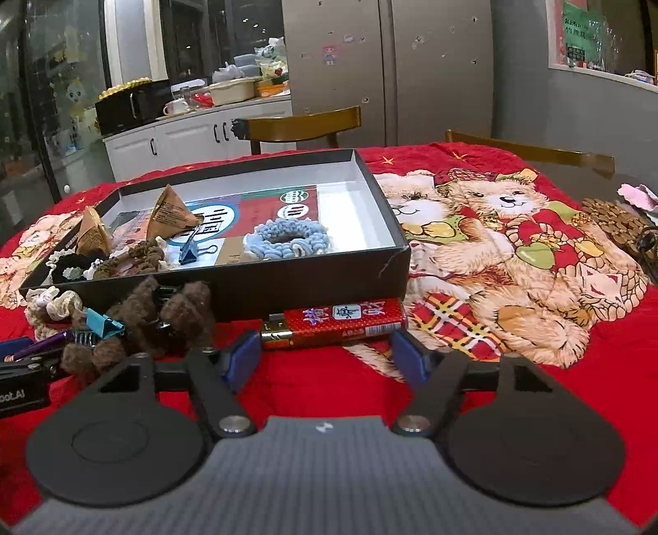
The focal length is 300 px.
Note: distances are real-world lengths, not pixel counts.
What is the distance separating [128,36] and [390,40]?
1.926 metres

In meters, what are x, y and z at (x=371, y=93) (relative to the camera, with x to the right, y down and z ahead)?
(0.192, -0.694, 1.125)

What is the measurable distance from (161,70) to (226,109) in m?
0.837

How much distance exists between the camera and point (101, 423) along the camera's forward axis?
46 mm

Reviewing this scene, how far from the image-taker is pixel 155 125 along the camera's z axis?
150.8cm

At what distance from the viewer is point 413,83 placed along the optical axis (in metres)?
1.086

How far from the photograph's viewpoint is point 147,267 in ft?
0.702

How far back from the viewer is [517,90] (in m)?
0.953

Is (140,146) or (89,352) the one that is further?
(140,146)

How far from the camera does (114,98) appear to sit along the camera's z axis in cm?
138.4

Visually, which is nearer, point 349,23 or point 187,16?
point 349,23

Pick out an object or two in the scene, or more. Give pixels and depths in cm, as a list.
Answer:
- red lighter [337,324]: 16.2 cm
- box wall [287,288]: 16.7 cm

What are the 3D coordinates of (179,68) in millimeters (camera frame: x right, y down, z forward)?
(-1048, -1390, 1706)

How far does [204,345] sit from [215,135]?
66.72 inches

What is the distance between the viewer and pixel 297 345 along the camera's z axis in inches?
6.33

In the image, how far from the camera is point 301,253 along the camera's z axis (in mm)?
203

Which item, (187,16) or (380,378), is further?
(187,16)

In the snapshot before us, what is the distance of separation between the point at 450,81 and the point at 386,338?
4.284 ft
